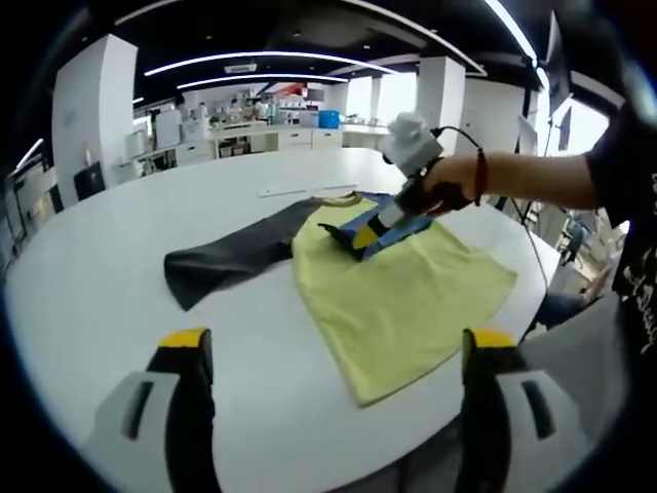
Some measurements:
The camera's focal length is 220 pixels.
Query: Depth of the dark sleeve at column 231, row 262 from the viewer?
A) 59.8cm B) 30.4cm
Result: B) 30.4cm
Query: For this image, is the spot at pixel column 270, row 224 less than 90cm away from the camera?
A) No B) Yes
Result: B) Yes
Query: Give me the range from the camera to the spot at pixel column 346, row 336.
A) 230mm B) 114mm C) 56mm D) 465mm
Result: A) 230mm
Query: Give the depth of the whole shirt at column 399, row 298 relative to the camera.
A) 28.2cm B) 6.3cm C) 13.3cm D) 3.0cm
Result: A) 28.2cm
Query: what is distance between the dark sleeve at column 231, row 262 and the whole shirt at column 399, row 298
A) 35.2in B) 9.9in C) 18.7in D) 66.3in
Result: B) 9.9in
